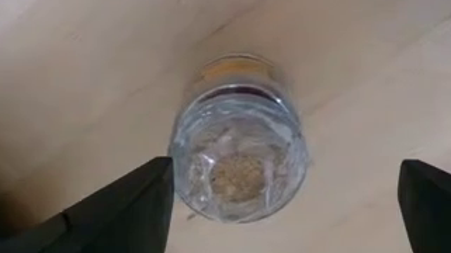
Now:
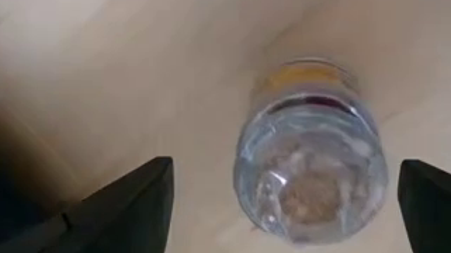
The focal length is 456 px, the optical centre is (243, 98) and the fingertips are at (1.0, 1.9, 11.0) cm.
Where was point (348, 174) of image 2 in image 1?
[271, 154]
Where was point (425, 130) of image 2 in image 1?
[346, 119]
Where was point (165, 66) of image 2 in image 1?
[101, 60]
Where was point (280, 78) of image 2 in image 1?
[211, 71]
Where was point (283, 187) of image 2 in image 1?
[212, 168]
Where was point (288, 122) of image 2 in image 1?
[218, 109]
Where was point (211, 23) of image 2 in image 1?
[146, 20]
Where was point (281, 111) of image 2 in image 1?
[211, 100]
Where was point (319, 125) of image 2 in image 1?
[246, 111]
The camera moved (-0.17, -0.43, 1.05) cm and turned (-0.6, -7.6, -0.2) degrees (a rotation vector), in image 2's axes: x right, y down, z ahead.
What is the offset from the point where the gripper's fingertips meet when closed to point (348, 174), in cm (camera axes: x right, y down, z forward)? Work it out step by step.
Same point in image 1: (271, 154)
Lens distortion: small
Without the rotation = (271, 154) rotated by (0.6, 7.6, 0.2) degrees = (332, 150)
Disparity in y = 150 - 174 = -24 px
Pixels from centre = 150 - 98 = 52 px
Depth = (focal length · move down - pixels from centre · move ahead) / disparity = (456 · (-0.43) - 52 · 1.05) / (-24) = (-196.08 - 54.6) / (-24) = -250.68 / (-24) = 10.4 cm
Right of the camera = (x - centre x) · depth / focal length = (348 - 243) · 10.4 / 456 = 2.4 cm
Down from the camera = (y - centre y) · depth / focal length = (174 - 98) · 10.4 / 456 = 1.7 cm
Offset = (right, down, depth) - fingertips = (2.4, 1.7, 10.4) - (1.0, 1.9, 11.0) = (1.4, -0.2, -0.6) cm
Would closing now pinch that exact spot? yes
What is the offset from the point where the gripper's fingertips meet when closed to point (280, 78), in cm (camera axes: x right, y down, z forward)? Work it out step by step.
Same point in image 1: (211, 71)
Lens distortion: small
Without the rotation = (211, 71) rotated by (0.6, 7.6, 0.2) degrees = (272, 66)
Disparity in y = 66 - 78 = -12 px
Pixels from centre = 66 - 98 = -32 px
Depth = (focal length · move down - pixels from centre · move ahead) / disparity = (456 · (-0.43) - (-32) · 1.05) / (-12) = (-196.08 - (-33.6)) / (-12) = -162.48 / (-12) = 13.5 cm
Right of the camera = (x - centre x) · depth / focal length = (280 - 243) · 13.5 / 456 = 1.1 cm
Down from the camera = (y - centre y) · depth / focal length = (78 - 98) · 13.5 / 456 = -0.6 cm
Offset = (right, down, depth) - fingertips = (1.1, -0.6, 13.5) - (1.0, 1.9, 11.0) = (0.1, -2.5, 2.5) cm
Would closing now pinch that exact spot? no
